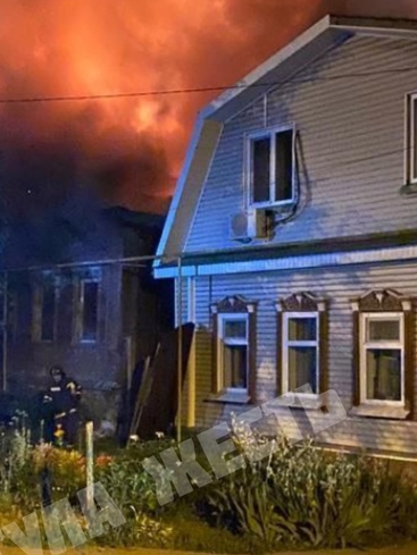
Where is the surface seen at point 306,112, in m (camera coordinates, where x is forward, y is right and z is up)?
(14.33, 1.47, 2.48)

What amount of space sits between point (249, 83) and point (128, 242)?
21.7ft

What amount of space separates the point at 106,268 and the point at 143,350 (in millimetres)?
2093

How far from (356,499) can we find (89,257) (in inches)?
512

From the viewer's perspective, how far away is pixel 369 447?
1298 cm

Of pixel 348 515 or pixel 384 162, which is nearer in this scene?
pixel 348 515

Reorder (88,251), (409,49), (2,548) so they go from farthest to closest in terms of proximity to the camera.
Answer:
(88,251)
(409,49)
(2,548)

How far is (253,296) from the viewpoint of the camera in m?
14.8

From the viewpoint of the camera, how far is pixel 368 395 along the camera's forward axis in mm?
13180

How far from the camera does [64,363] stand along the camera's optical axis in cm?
2122

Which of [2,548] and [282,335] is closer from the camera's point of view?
[2,548]

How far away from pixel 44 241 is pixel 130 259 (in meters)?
5.62

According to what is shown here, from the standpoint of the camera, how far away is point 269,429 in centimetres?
1435

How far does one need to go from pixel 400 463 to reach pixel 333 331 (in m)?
2.22

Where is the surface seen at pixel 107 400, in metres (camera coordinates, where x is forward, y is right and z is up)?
(18.00, -1.98, -2.40)

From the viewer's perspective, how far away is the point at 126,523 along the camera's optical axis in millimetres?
8606

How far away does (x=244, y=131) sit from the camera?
49.8ft

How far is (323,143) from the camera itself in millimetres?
14034

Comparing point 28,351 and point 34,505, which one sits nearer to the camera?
point 34,505

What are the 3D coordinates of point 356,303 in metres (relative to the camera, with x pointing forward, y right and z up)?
(13.37, 2.10, -0.38)

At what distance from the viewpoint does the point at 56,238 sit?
21916 millimetres

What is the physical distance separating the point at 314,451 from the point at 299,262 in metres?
4.17

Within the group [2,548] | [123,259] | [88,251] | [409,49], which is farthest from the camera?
[88,251]
